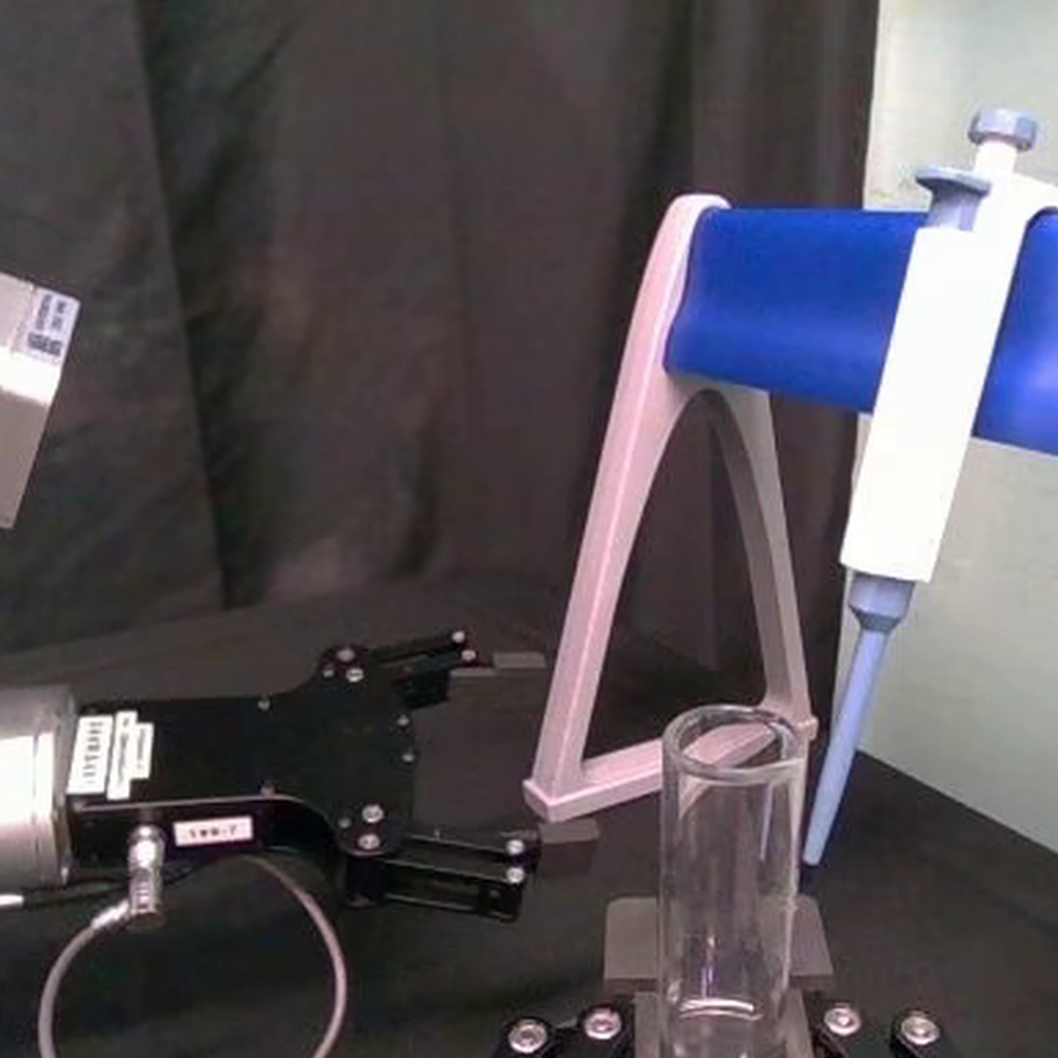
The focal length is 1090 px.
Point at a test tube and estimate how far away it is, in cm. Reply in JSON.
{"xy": [721, 740], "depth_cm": 13.7}
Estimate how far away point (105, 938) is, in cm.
41.6
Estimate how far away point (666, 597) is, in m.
0.96
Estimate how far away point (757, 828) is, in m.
0.13
